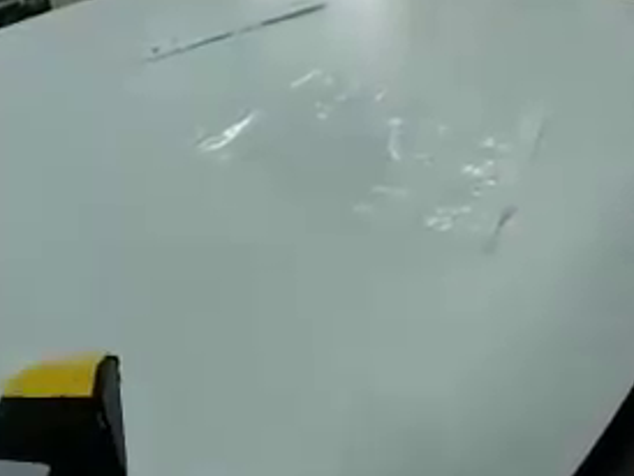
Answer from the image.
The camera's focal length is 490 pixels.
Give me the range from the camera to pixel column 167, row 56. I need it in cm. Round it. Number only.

58

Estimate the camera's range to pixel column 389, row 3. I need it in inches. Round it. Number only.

27

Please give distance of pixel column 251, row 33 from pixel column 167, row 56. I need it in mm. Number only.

120

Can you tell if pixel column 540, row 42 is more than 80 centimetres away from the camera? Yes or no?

no

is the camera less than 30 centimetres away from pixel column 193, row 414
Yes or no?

yes

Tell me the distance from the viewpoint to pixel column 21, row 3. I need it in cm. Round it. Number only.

292

